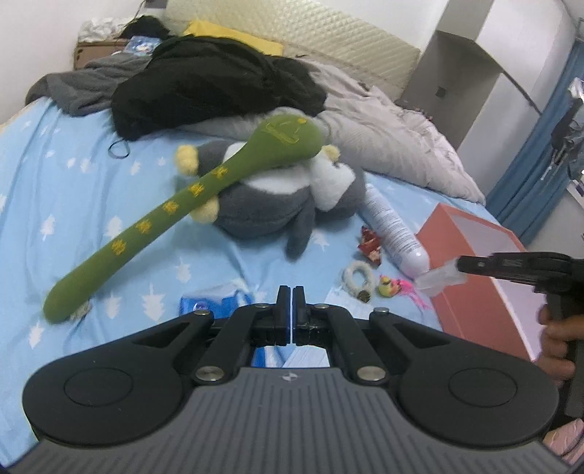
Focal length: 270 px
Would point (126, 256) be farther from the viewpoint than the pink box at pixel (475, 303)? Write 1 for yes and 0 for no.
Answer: 0
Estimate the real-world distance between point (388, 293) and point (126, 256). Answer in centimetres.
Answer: 36.0
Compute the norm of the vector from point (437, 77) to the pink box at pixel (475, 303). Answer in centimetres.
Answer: 213.0
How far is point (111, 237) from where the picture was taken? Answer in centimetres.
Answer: 30.5
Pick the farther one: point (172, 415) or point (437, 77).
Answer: point (437, 77)
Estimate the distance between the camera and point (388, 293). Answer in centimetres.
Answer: 39.6
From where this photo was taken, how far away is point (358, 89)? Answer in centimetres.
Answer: 106.3
